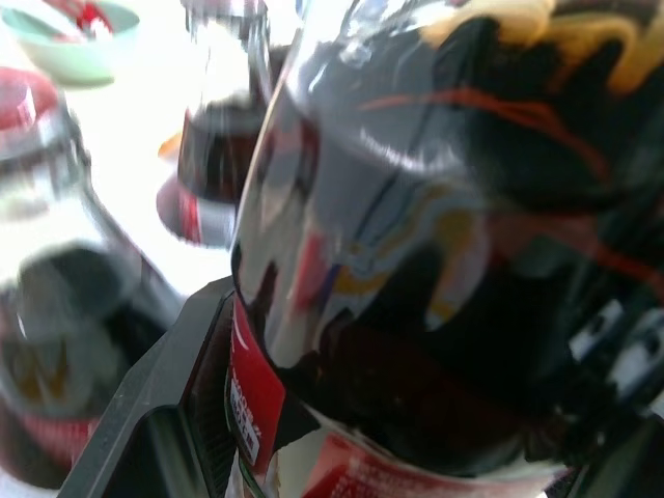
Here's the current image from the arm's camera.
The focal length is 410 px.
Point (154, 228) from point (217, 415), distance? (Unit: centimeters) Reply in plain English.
The straight-line distance between point (154, 228) and point (217, 415) is 12.4 cm.
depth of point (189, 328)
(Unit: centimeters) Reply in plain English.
Looking through the camera, point (189, 328) is about 6.9 cm away.
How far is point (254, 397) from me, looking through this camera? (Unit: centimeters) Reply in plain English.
Point (254, 397) sits 6.1 cm from the camera.
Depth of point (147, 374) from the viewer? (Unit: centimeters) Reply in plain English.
The range from the camera to point (147, 374) is 6.2 cm.
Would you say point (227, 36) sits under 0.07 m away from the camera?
no
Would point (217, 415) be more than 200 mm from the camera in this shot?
no
